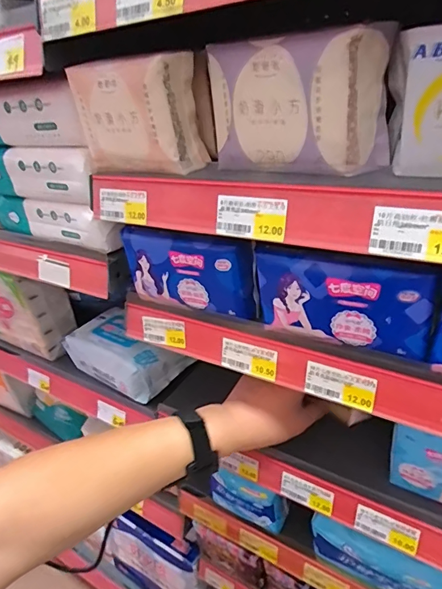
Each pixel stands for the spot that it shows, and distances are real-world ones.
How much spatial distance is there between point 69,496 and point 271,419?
20.8cm

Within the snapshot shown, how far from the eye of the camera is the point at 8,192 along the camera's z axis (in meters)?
0.514

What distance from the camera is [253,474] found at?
1.648ft

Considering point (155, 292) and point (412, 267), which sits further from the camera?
point (155, 292)

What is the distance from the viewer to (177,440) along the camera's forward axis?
0.399m

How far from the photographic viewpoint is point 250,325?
403 mm

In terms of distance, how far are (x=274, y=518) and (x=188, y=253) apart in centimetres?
38.8

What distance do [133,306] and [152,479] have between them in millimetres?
184

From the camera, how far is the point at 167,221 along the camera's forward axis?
1.220 feet

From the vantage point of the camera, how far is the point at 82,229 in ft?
1.519

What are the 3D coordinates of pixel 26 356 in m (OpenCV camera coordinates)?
(-0.349, 0.112, 0.749)

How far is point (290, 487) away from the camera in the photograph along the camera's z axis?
47.6 cm

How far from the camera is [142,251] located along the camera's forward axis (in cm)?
42.7

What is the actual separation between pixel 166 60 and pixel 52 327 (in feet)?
1.719

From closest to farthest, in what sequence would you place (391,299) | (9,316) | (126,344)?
(391,299) < (126,344) < (9,316)

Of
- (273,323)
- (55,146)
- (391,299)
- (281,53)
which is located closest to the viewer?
(281,53)

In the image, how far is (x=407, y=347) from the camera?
326 millimetres

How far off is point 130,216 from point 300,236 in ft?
0.549

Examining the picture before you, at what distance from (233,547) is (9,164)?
0.643 m

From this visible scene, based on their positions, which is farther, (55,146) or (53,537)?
(55,146)

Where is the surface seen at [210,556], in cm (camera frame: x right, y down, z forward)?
(-1.8, 45.4, 72.0)

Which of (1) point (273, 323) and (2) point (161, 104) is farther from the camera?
(1) point (273, 323)

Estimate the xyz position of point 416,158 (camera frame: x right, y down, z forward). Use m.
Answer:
(0.126, -0.088, 0.269)
